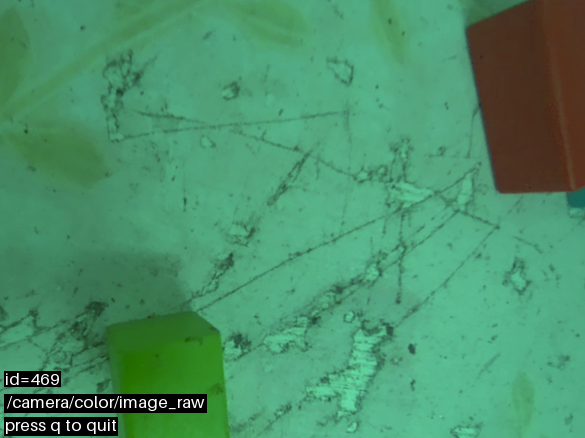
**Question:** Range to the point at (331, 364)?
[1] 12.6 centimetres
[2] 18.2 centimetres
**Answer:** [2] 18.2 centimetres

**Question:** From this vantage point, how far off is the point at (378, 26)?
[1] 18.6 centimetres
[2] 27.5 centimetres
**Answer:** [1] 18.6 centimetres

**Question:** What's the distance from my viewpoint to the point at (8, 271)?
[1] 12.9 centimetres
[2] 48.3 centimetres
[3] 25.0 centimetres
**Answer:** [1] 12.9 centimetres

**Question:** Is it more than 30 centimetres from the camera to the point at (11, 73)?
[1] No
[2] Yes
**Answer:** [1] No

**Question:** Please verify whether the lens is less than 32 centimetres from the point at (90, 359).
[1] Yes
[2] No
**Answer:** [1] Yes

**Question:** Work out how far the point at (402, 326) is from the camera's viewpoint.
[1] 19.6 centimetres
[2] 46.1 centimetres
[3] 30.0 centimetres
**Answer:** [1] 19.6 centimetres

